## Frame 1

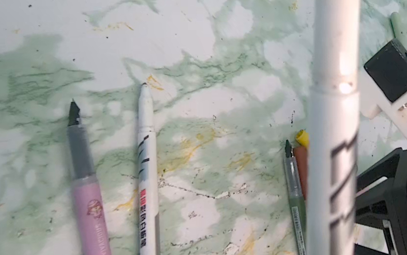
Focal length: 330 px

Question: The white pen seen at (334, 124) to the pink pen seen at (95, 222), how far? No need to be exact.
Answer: 18 cm.

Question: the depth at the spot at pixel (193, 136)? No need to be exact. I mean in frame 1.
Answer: 25 cm.

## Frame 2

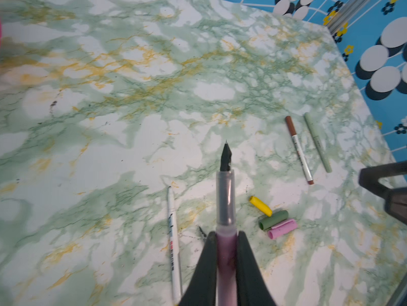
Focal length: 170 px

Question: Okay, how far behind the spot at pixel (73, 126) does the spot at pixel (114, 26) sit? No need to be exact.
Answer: 5 cm.

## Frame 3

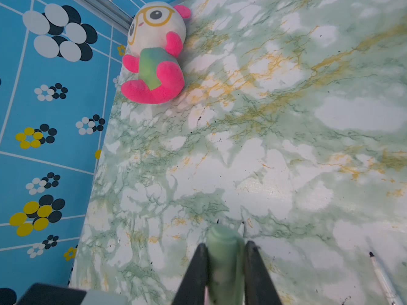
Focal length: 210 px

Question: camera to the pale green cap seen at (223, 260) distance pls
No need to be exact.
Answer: 9 cm.

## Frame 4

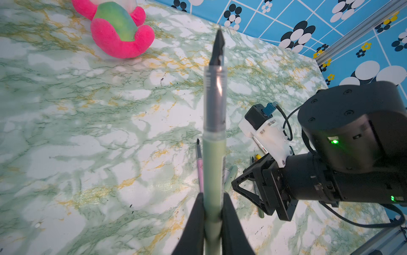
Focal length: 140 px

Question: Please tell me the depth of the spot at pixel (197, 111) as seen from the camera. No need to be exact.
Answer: 35 cm.

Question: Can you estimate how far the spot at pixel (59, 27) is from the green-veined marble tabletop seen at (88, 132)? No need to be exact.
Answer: 22 cm.

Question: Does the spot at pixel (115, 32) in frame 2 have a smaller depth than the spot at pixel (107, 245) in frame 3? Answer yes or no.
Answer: Yes.

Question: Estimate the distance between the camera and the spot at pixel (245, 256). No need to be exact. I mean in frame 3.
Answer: 8 cm.

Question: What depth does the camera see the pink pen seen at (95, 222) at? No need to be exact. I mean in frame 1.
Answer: 21 cm.

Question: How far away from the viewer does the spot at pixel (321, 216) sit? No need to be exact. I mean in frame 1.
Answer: 6 cm.

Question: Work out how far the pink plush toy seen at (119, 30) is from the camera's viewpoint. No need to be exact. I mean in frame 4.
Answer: 27 cm.

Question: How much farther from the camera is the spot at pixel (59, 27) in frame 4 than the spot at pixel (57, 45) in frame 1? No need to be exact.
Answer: 5 cm.

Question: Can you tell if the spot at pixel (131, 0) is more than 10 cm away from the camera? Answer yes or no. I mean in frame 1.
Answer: Yes.

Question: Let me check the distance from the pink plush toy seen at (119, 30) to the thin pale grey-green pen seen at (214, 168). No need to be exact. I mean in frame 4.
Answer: 32 cm.

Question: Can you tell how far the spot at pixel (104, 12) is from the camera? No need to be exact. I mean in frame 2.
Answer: 29 cm.

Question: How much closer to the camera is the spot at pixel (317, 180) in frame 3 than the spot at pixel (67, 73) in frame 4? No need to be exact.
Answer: 4 cm.

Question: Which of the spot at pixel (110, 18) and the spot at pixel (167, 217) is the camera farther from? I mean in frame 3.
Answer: The spot at pixel (110, 18).

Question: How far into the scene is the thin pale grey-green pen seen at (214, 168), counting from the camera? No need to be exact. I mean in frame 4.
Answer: 7 cm.

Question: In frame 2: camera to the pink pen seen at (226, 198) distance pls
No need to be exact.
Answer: 9 cm.

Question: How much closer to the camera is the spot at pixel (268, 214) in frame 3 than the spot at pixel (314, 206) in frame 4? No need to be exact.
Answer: 14 cm.

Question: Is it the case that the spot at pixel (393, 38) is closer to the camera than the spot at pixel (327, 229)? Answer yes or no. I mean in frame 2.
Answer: No.

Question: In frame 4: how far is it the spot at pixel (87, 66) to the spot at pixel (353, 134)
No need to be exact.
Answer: 41 cm.

